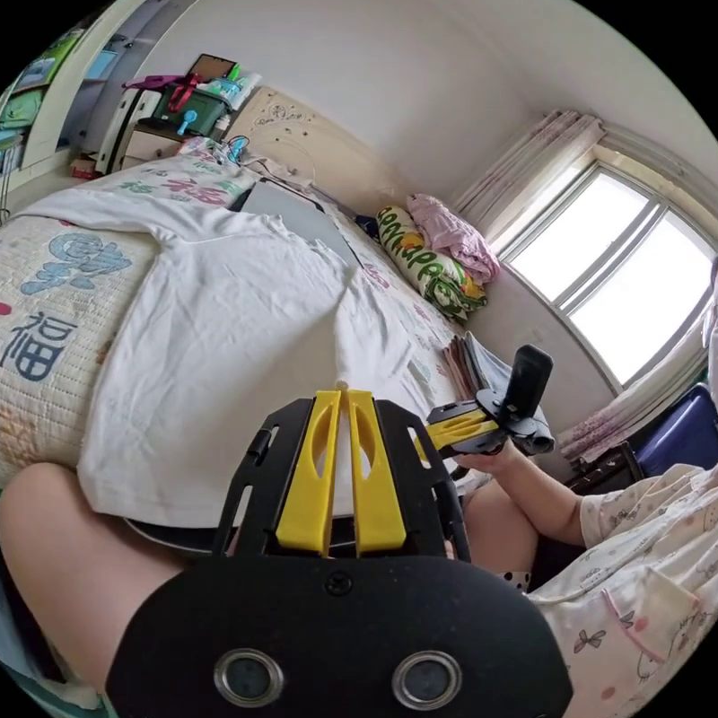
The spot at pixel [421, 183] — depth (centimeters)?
The spot at pixel [421, 183] lies at roughly 305cm from the camera.
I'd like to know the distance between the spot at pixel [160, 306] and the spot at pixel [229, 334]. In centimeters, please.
The actual distance between the spot at pixel [160, 306] and the spot at pixel [229, 334] is close to 15cm.
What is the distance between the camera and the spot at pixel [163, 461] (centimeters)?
The spot at pixel [163, 461] is at a depth of 24cm.
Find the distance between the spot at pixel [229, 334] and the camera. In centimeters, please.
The scene depth at the spot at pixel [229, 334] is 45cm.
